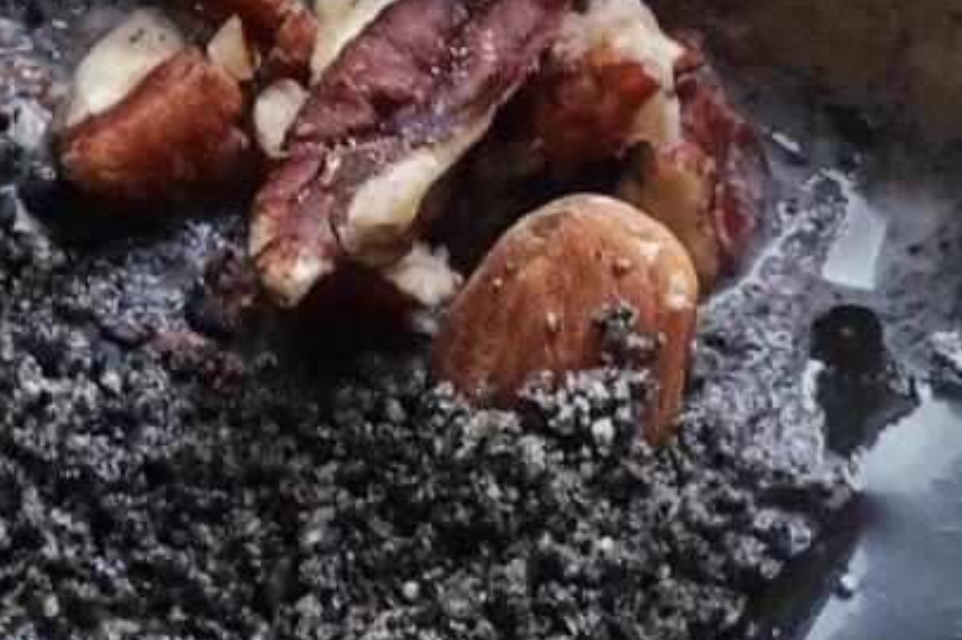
**Question:** For the log: distance between the nut topping cluster at (441, 143) and the almond at (572, 306) (centimeters)? Digits only.
**Answer:** 1.2

**Question:** How far back from the lens is the almond at (572, 306) (centimeters)? Digits only.
**Answer:** 28.8

**Question:** Determine the distance from the spot at pixel (311, 214) to the spot at pixel (114, 581). (in centimeters) Digits only.
**Answer:** 2.3

**Question:** Checking: how far is the pecan half at (420, 88) from the spot at pixel (216, 577) (centimeters)? Digits only.
**Answer:** 3.1

**Question:** What depth does the camera see the spot at pixel (157, 541) at (centimeters)? Digits only.
**Answer:** 28.9

**Question:** does the spot at pixel (114, 581) sit further than 50 cm away from the lens
Write 1 for yes and 0 for no.
**Answer:** 0

**Question:** In this picture, how far from the camera is the nut topping cluster (centimeters)? Digits only.
**Answer:** 29.1

